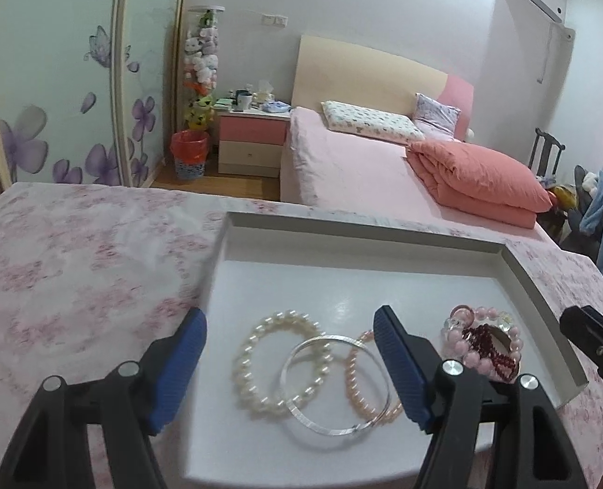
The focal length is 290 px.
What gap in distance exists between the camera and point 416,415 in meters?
0.07

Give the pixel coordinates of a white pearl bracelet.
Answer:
(252, 368)

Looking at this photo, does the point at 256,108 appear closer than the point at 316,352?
No

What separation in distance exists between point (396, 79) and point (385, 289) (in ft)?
6.89

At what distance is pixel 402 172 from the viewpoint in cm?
132.7

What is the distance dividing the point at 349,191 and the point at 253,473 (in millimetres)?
1028

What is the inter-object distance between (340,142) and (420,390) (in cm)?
153.5

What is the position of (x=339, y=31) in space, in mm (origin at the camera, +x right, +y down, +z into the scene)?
(290, -1517, 1626)

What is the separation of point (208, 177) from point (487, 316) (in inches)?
74.67

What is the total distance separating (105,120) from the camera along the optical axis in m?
1.02

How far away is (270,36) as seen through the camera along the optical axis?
1625 millimetres

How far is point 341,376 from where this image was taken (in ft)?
0.57

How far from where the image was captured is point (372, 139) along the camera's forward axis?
1627 millimetres

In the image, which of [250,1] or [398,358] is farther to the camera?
[250,1]

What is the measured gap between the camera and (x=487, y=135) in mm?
2137

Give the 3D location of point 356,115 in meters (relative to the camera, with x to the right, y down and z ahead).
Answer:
(0.352, -0.811, 1.670)

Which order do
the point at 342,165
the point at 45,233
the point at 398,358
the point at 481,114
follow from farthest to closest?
the point at 481,114 > the point at 342,165 > the point at 45,233 > the point at 398,358

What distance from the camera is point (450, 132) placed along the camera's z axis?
1.91 m

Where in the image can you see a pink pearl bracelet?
(351, 381)
